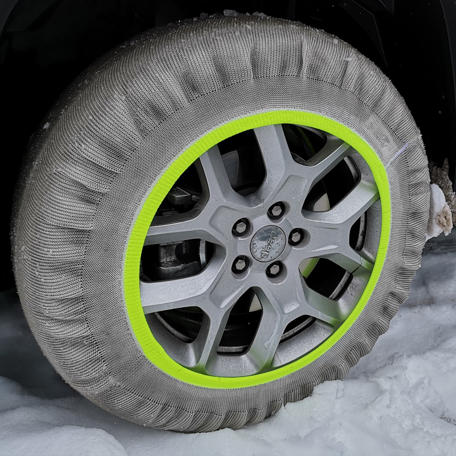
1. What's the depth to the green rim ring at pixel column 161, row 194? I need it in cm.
Depth: 112.7 centimetres.
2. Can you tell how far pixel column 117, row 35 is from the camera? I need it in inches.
It's 50.6 inches away.
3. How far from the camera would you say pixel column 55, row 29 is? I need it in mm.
Maybe 1194 millimetres.
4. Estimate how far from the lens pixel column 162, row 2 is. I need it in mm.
Maybe 1303 millimetres.
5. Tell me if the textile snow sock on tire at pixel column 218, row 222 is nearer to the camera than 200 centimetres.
Yes.
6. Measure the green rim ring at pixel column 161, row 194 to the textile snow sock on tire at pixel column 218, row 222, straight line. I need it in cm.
The distance is about 10.2 centimetres.
